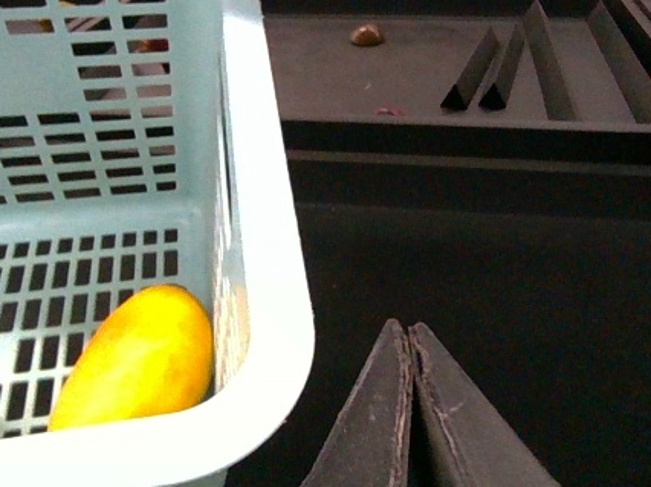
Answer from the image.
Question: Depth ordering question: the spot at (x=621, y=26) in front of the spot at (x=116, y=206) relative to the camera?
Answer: no

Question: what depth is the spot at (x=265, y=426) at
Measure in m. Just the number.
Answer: 0.147

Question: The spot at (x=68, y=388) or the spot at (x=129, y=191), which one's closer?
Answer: spot at (x=68, y=388)

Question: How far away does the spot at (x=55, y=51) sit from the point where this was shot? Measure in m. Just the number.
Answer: 0.339

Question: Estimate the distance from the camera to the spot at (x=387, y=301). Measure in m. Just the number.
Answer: 0.681

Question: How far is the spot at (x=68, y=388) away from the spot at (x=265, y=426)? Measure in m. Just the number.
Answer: 0.192

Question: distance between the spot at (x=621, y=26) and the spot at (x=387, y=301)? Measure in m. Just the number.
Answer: 0.954

